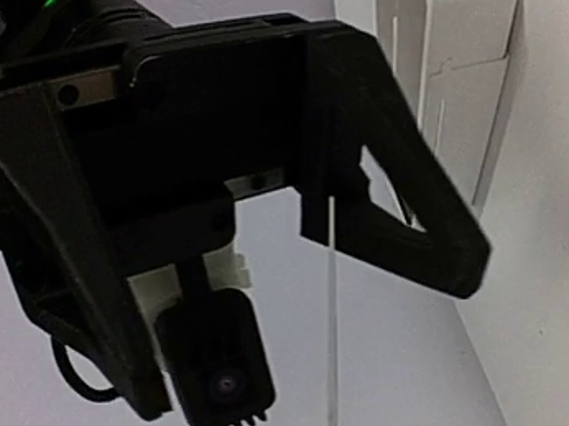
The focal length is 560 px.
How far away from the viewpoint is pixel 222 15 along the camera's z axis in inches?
32.65

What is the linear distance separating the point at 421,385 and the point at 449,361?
44 mm

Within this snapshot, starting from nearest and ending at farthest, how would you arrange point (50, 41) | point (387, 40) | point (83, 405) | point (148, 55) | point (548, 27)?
point (148, 55)
point (50, 41)
point (548, 27)
point (387, 40)
point (83, 405)

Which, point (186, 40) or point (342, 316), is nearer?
point (186, 40)

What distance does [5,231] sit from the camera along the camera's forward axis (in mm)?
128

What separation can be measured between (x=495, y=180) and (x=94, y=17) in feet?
1.08

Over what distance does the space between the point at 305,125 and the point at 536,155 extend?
0.743 ft

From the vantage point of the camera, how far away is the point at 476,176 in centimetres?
44.0

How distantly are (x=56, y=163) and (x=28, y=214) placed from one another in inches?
0.44

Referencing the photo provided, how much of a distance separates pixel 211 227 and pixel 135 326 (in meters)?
0.08

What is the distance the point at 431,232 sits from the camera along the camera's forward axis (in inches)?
5.13

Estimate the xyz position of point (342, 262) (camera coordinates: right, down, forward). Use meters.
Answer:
(0.075, 0.064, 0.723)

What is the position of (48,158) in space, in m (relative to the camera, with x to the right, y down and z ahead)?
(-0.046, -0.011, 0.103)

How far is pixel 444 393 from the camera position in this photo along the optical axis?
1.948 feet

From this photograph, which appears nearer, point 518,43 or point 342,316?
point 518,43

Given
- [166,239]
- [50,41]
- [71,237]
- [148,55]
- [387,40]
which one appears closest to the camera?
[71,237]

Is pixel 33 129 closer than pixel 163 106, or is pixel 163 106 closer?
pixel 33 129

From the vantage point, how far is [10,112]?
107 mm

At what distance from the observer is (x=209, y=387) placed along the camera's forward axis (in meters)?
0.19

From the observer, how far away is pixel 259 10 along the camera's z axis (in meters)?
0.83

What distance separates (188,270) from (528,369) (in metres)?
0.37

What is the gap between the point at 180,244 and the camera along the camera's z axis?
16.7 cm

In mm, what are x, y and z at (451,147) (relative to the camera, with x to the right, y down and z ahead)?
(120, -48, 392)
